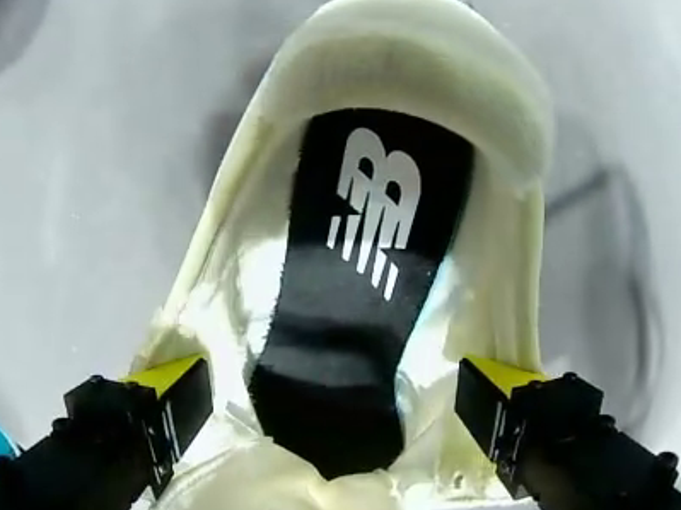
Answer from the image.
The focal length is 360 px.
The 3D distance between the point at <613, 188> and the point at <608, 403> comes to 184 mm.
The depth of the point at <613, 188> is 160 mm.
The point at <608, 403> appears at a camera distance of 220 mm.
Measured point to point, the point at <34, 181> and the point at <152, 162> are 91 mm apart.
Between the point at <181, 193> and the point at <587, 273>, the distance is 226 mm.
